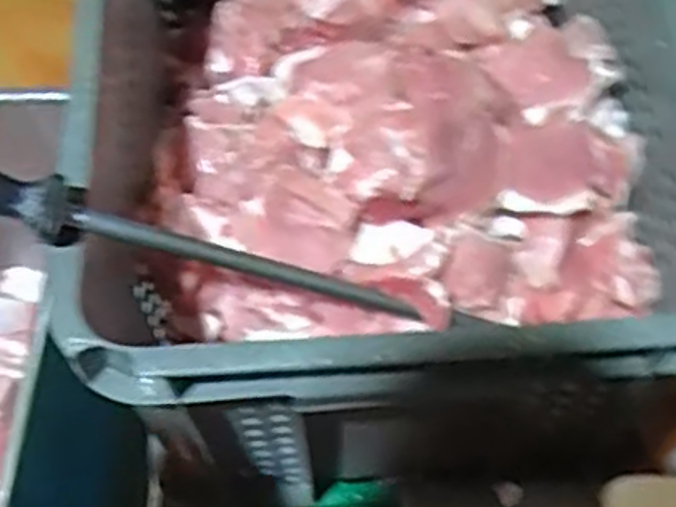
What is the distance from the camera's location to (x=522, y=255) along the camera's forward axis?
22.89 inches

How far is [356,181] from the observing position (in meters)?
0.54

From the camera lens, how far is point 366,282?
1.796 ft

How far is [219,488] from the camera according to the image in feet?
2.19

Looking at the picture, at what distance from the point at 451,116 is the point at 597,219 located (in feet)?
0.49

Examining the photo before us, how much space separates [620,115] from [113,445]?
0.80 metres

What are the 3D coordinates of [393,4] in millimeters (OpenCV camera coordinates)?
(40, -181, 712)

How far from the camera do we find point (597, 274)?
598 millimetres

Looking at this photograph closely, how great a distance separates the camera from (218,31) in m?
0.75

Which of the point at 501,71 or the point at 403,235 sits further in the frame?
the point at 501,71

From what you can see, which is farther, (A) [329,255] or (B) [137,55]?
(B) [137,55]

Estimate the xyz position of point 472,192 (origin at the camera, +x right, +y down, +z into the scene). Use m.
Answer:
(0.077, -0.035, 0.552)

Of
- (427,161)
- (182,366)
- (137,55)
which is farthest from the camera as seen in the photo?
(137,55)

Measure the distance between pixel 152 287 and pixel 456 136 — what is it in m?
0.23

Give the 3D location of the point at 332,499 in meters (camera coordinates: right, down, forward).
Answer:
(-0.004, 0.179, 0.676)

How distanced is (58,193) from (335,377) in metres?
0.17

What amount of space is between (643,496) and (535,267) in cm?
20.5

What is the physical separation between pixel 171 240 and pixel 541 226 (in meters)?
0.22

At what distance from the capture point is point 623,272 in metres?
0.59

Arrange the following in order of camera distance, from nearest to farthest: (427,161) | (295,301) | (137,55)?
(427,161) → (295,301) → (137,55)

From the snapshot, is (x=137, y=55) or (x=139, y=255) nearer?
(x=139, y=255)

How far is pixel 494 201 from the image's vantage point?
1.847ft

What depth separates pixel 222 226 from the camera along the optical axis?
627 mm
